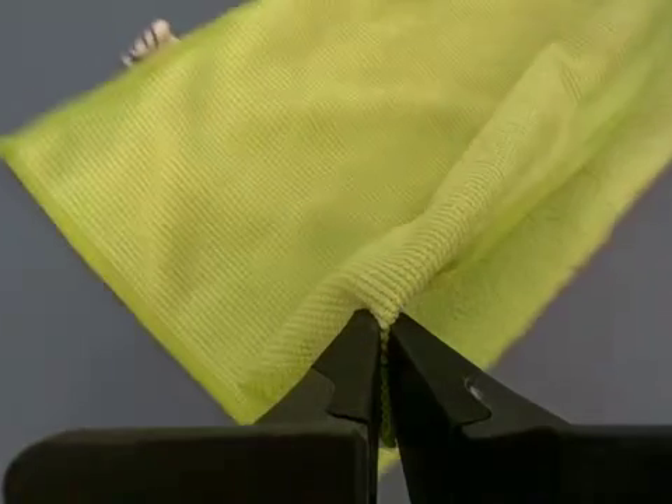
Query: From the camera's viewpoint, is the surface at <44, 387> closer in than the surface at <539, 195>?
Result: yes
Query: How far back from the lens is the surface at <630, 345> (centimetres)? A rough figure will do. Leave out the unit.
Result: 18
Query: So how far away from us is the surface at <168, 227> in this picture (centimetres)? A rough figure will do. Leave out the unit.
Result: 15
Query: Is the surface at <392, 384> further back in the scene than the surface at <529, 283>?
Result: no
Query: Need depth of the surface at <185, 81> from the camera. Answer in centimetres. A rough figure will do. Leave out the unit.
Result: 16
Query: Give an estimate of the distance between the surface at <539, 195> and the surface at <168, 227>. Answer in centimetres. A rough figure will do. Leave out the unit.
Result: 14
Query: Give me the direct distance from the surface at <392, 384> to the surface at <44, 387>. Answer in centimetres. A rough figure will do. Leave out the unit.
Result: 12
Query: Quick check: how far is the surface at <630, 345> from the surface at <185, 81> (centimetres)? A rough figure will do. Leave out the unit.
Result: 20
